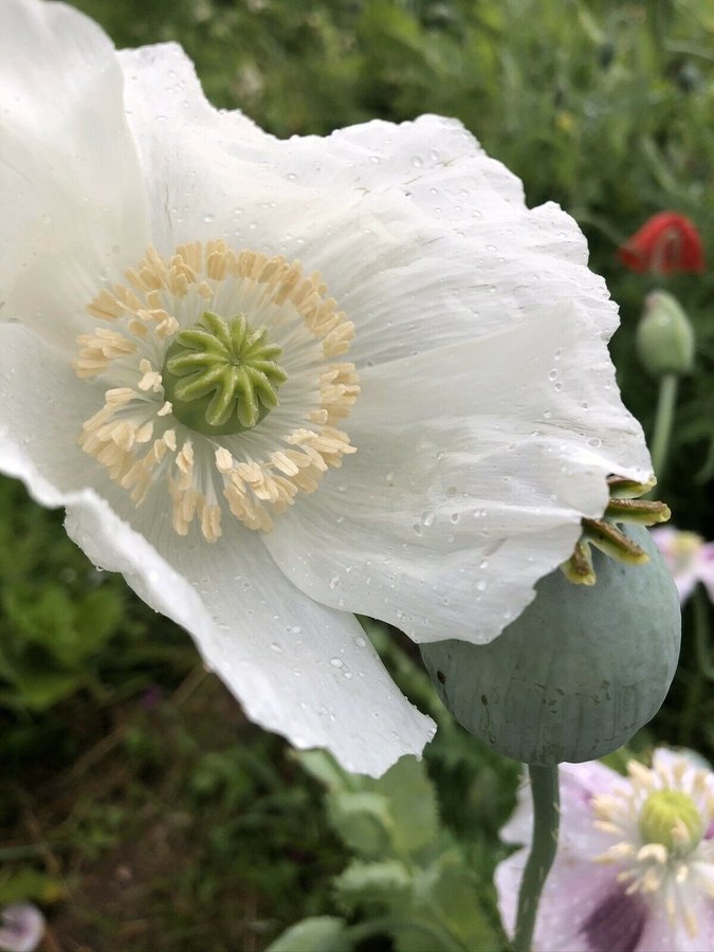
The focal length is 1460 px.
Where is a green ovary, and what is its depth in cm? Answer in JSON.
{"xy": [222, 376], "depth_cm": 21.4}
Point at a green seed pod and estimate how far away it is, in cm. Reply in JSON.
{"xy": [569, 663], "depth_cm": 18.6}
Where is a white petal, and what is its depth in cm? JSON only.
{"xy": [362, 215], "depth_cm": 22.4}
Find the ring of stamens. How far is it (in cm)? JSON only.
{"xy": [204, 455], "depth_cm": 22.7}
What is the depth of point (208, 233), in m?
0.23
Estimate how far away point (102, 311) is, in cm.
22.3
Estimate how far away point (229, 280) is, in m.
0.23
